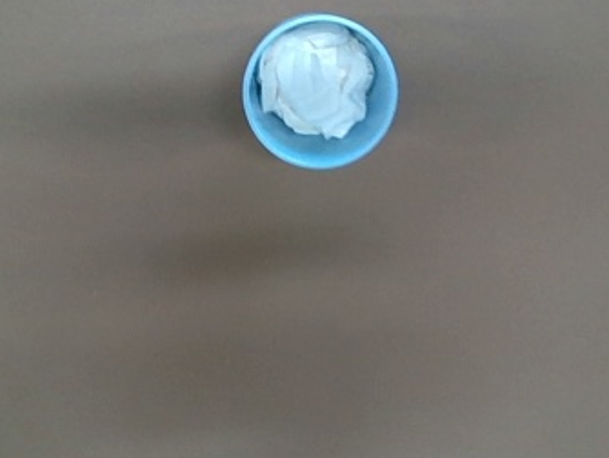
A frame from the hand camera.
[request] From the camera, how far is the point at column 393, row 366, in cm? Round it. Digits only.
[reply] 54
[request] Say the depth of the point at column 217, row 166. Answer in cm. Round it. Digits only.
[reply] 47
[request] Depth check: is the point at column 217, row 46 in front of the point at column 126, row 398 from the camera's point of view?
[reply] Yes
[request] Now find how far the point at column 568, row 342 is from the point at column 126, row 398. Answer in cm. Round it. Digits only.
[reply] 34
[request] Quick check: how far is the point at column 393, row 366 from the point at column 217, row 46, in cm? Round it. Digits only.
[reply] 27
[request] What's the range from the camera to the point at column 311, row 344, in cm? Round it. Digits only.
[reply] 53
